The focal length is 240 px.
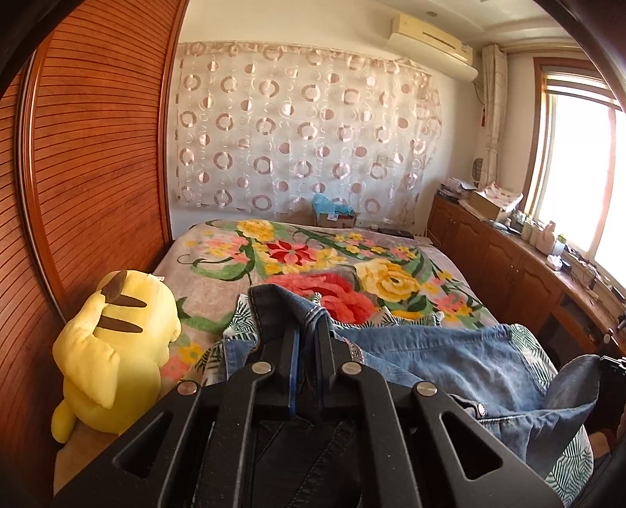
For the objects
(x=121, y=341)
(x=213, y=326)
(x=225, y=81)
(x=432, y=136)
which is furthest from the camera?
(x=432, y=136)

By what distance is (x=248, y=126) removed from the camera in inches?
61.57

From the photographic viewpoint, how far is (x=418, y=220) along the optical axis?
6.710 ft

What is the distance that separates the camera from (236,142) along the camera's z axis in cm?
161.6

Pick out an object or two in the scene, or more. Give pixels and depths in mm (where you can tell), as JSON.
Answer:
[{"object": "floral blanket", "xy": [391, 274], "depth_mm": 1032}, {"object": "wooden slatted wardrobe", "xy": [98, 156]}, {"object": "yellow plush toy", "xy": [117, 352], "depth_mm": 295}]

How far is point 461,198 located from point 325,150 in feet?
3.891

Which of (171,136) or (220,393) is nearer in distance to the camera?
(220,393)

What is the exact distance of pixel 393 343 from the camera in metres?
0.322

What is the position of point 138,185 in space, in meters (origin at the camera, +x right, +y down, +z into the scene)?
(-0.611, -0.281, 0.691)

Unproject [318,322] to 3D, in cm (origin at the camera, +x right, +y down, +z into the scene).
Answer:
(0.5, 2.6, 10.4)

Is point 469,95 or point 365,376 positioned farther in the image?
point 469,95

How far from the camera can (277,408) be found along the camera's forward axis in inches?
2.46

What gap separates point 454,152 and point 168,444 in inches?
95.70

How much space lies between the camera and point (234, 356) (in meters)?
0.284

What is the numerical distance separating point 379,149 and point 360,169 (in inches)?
9.40

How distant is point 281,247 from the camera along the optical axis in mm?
1089

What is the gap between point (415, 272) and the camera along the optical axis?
1.081m

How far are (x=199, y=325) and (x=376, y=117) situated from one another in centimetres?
185.0
